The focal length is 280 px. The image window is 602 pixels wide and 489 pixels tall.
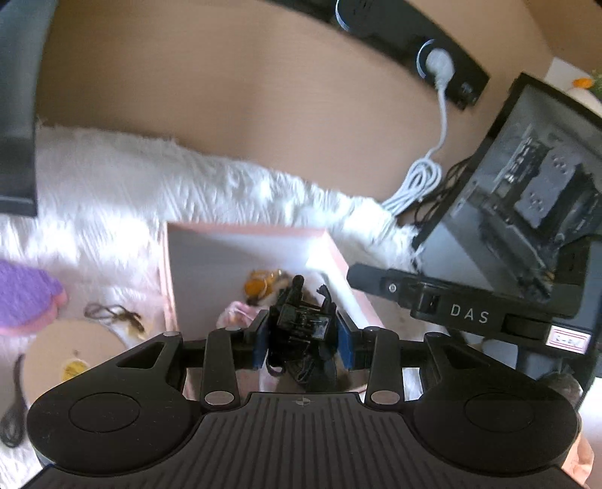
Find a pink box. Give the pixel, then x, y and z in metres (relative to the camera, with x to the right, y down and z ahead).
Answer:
(338, 259), at (0.042, 0.010, 0.349)

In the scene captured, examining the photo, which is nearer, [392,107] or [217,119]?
[217,119]

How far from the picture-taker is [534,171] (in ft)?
0.955

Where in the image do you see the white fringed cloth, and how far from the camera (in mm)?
(150, 187), 267 mm

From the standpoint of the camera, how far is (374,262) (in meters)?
0.442

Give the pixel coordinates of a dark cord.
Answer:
[112,312]

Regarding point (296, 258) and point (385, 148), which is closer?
point (296, 258)

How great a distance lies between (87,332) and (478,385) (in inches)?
11.22

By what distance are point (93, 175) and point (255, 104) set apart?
20.8 cm

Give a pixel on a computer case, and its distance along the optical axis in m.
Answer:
[527, 180], 0.305 m

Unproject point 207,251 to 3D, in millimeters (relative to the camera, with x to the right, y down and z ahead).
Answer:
(-104, 0, 287)

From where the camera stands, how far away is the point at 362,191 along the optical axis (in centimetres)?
45.4

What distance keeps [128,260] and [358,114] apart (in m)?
0.345

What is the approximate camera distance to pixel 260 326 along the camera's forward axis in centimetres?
11.1

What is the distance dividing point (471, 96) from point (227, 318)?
0.485 meters

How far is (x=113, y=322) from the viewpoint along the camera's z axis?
213 millimetres

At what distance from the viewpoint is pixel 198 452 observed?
4.3 centimetres

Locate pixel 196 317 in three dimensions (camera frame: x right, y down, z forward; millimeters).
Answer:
(-107, 65, 256)

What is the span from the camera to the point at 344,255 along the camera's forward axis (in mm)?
424

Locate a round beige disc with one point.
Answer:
(67, 357)

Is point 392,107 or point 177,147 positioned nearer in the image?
point 177,147

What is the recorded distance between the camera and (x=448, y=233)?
0.435 m
